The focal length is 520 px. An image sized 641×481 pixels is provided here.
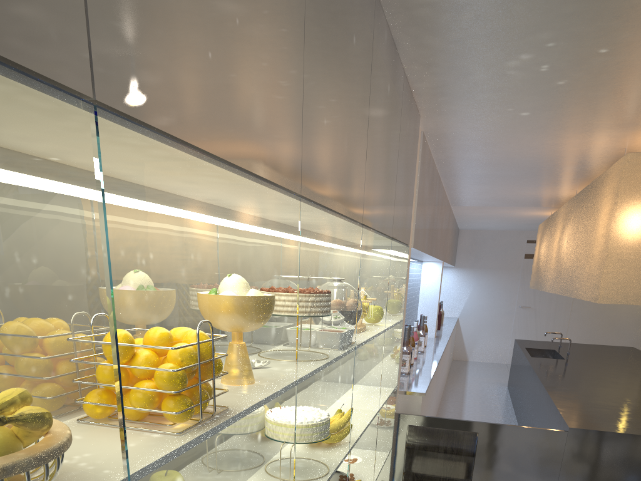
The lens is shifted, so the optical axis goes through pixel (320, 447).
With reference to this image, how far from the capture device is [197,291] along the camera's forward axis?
1.29 ft

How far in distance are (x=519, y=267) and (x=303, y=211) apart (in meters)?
4.86

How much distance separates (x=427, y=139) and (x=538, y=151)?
16.1 inches

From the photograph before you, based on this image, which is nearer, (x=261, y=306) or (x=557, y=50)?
(x=261, y=306)

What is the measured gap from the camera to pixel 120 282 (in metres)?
0.31

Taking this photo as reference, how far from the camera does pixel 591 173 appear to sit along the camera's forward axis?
2.09 m

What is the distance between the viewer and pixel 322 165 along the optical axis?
0.65 meters

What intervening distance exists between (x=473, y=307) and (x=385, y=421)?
4.00 meters

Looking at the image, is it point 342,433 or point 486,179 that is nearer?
point 342,433

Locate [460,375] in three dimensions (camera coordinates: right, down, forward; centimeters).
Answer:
(121, -62, 446)

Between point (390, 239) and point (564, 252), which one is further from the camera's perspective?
point (564, 252)

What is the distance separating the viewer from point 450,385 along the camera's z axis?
4.03m

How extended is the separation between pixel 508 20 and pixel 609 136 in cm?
90

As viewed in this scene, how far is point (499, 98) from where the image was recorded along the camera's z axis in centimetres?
125

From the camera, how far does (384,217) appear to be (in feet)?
3.57

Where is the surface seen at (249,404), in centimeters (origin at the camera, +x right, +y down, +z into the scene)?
(-7, -4, 52)

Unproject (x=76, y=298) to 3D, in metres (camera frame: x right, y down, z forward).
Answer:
(-0.13, -0.08, 0.27)

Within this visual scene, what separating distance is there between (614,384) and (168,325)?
248cm

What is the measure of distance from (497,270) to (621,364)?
7.63 ft

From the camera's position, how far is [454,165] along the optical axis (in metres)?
2.04

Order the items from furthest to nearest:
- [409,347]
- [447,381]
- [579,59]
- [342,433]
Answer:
[447,381] → [409,347] → [579,59] → [342,433]

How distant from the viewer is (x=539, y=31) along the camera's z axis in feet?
2.98

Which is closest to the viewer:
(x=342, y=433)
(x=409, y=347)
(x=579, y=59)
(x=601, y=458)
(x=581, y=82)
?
(x=342, y=433)
